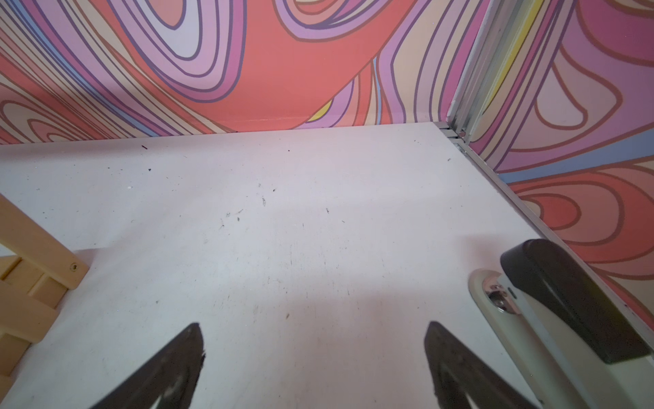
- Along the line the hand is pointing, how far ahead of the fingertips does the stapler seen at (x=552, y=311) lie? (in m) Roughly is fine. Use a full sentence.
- Only counting the approach direction, the stapler seen at (x=552, y=311) is forward of the fingertip plane by 0.03 m.
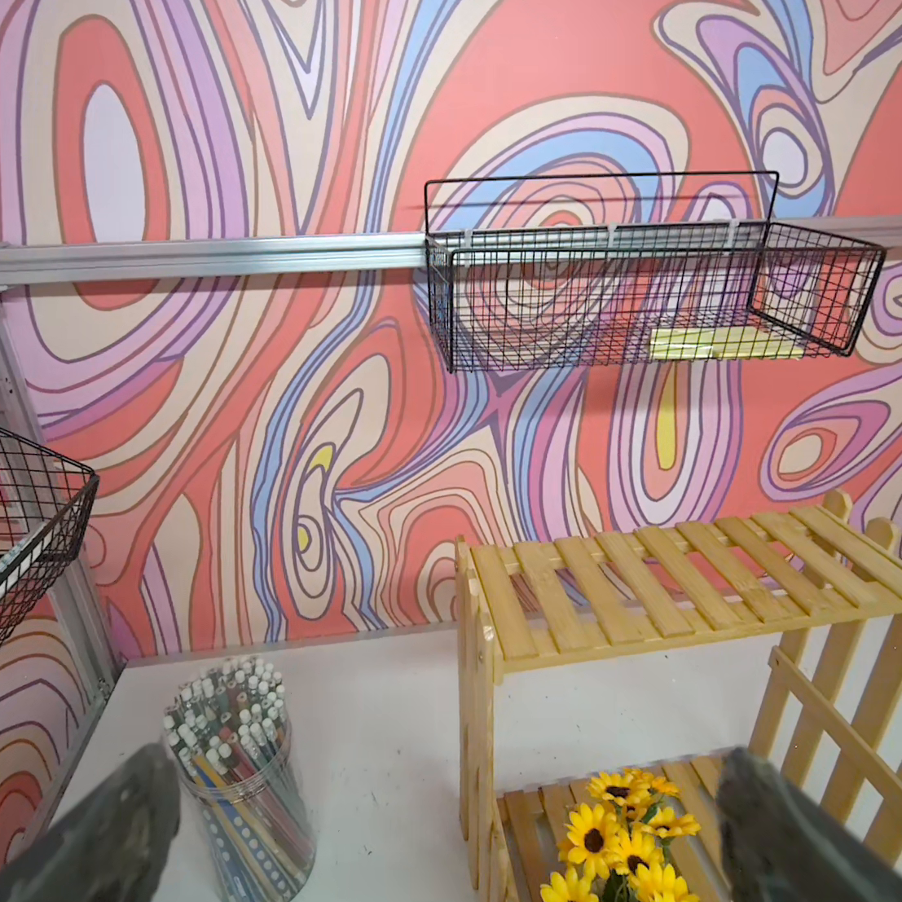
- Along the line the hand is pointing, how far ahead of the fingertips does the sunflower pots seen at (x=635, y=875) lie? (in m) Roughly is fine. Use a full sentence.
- Only counting the approach direction, the sunflower pots seen at (x=635, y=875) is forward of the fingertip plane by 0.11 m.
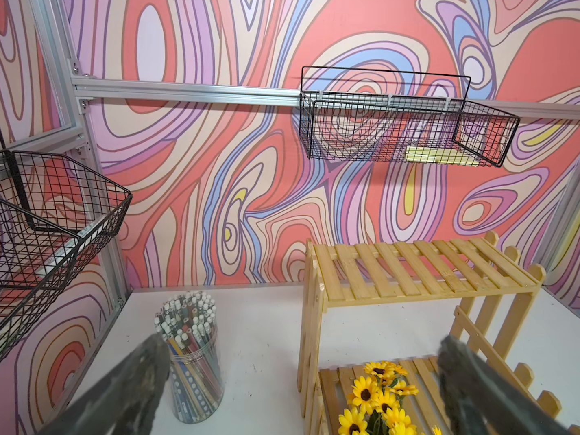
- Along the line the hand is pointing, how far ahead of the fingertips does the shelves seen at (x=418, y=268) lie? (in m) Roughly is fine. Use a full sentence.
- Only counting the approach direction, the shelves seen at (x=418, y=268) is forward of the fingertip plane by 0.21 m.
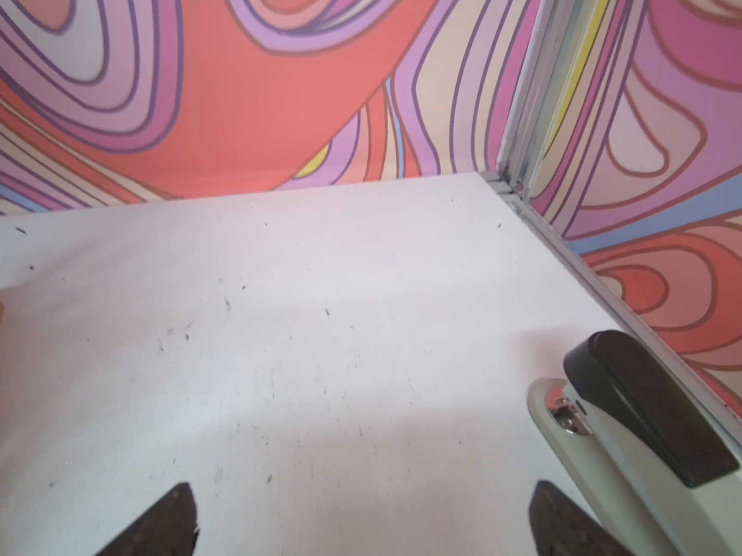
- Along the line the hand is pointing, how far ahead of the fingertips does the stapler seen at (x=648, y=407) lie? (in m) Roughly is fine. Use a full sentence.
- Only counting the approach direction, the stapler seen at (x=648, y=407) is forward of the fingertip plane by 0.05 m.
